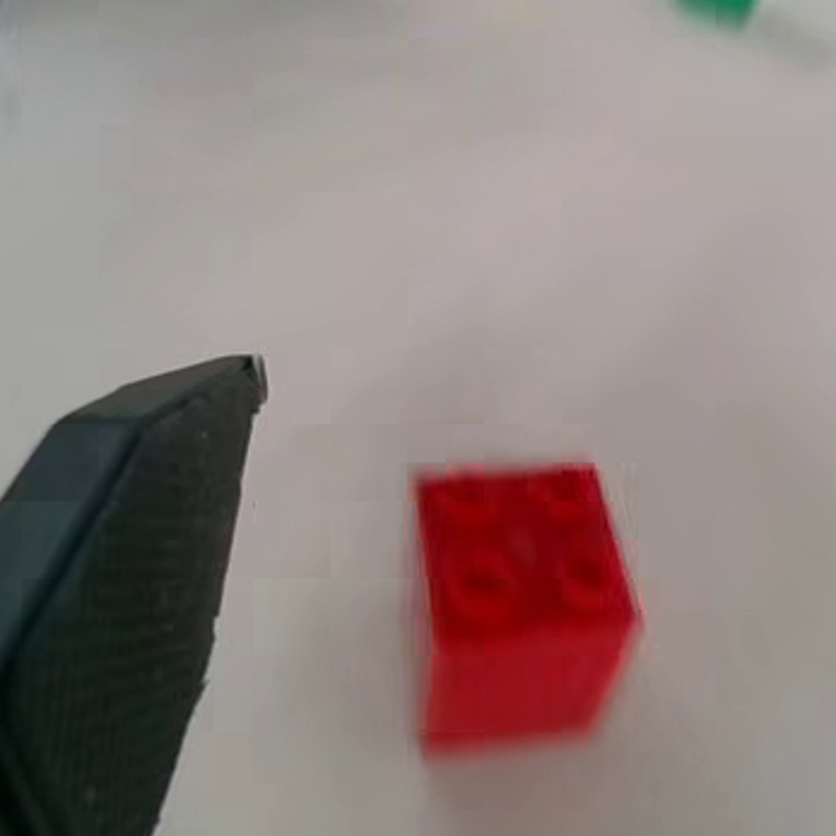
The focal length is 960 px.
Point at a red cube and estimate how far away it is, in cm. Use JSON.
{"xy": [519, 593], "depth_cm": 14.0}
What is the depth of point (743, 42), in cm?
37.5
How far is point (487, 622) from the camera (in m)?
0.137
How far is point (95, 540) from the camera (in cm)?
6.3
